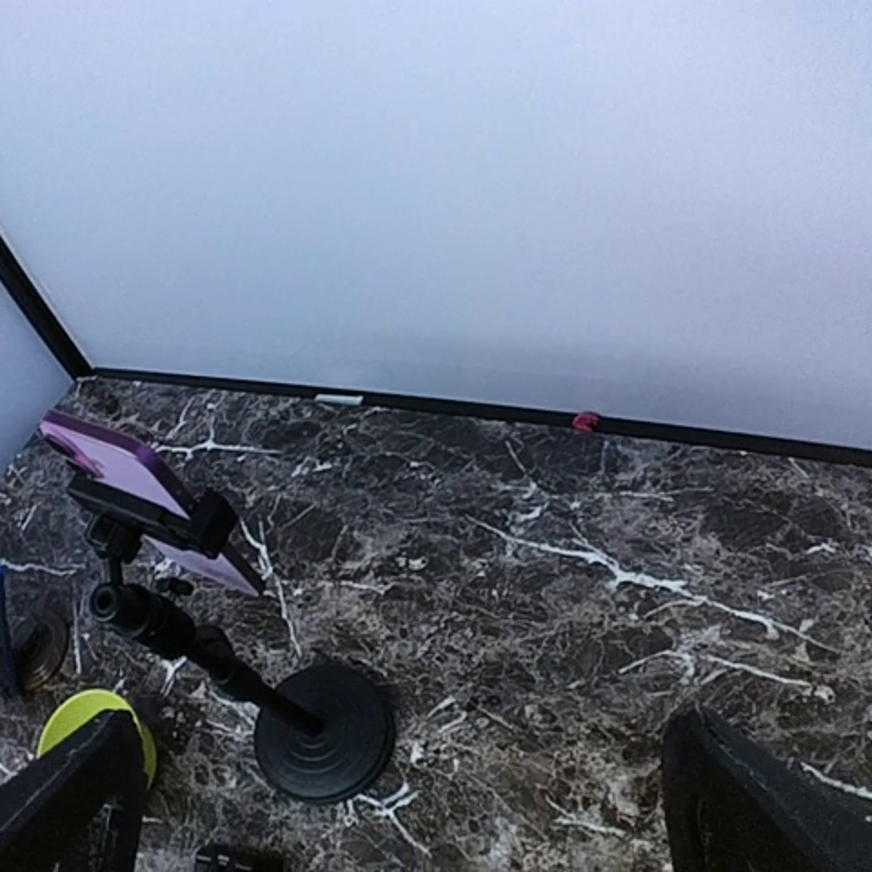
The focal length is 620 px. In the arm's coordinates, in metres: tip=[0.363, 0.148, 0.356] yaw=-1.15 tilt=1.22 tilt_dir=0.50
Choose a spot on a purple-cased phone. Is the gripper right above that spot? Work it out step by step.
Purple-cased phone: at (124, 464)
Where the gripper would land: (528, 869)
Error right in the picture: about -0.123 m
Error up in the picture: about 0.125 m
Picture right, in the arm's axes = (cos(yaw), sin(yaw)) = (cos(-1.15), sin(-1.15)) = (0.408, -0.913)
Picture up, in the arm's axes = (-sin(yaw), cos(yaw)) = (0.913, 0.408)
Move = error right * picture right + error up * picture up = -0.123 * (0.408, -0.913) + 0.125 * (0.913, 0.408) = (0.064, 0.163) m
New position = tip + move = (0.363, 0.148) + (0.064, 0.163) = (0.427, 0.311) m
Distance to move = sqrt(0.064^2 + 0.163^2) = 0.175 m
Lined up (within 0.02 m)? 0.175 >= 0.02, so no
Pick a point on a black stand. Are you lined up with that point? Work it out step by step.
Black stand: at (327, 734)
Where the gripper would land: (528, 869)
Error right in the picture: about -0.137 m
Error up in the picture: about 0.106 m
Picture right, in the arm's axes = (cos(yaw), sin(yaw)) = (cos(-1.15), sin(-1.15)) = (0.408, -0.913)
Picture up, in the arm's axes = (-sin(yaw), cos(yaw)) = (0.913, 0.408)
Move = error right * picture right + error up * picture up = -0.137 * (0.408, -0.913) + 0.106 * (0.913, 0.408) = (0.041, 0.168) m
New position = tip + move = (0.363, 0.148) + (0.041, 0.168) = (0.404, 0.316) m
Distance to move = sqrt(0.041^2 + 0.168^2) = 0.173 m
Lined up (within 0.02 m)? 0.173 >= 0.02, so no
